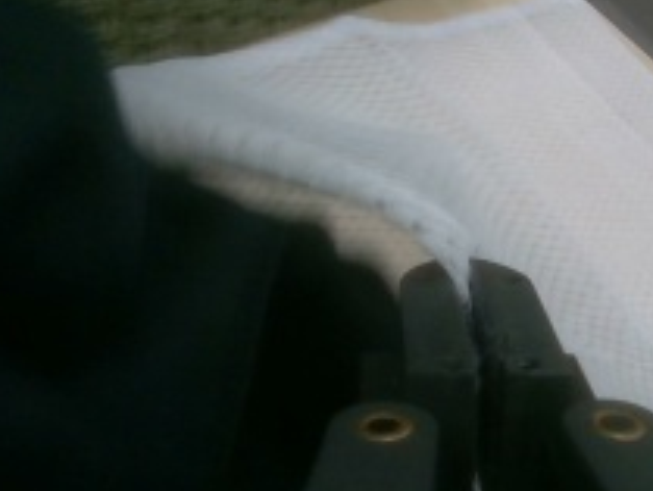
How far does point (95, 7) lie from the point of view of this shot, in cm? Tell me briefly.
The estimated depth of point (95, 7) from the camera is 27.9 cm.
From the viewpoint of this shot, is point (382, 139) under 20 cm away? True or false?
false
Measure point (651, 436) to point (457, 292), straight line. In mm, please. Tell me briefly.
The segment joining point (651, 436) and point (457, 292) has a length of 38 mm.
